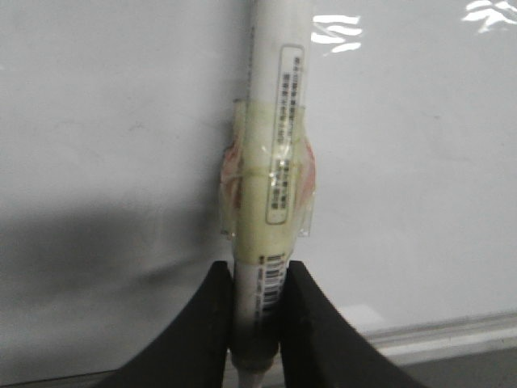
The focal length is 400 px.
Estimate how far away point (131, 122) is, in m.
0.123
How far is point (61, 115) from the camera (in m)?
0.119
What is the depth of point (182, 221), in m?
0.138
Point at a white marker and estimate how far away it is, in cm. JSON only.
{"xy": [268, 169], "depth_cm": 9.2}
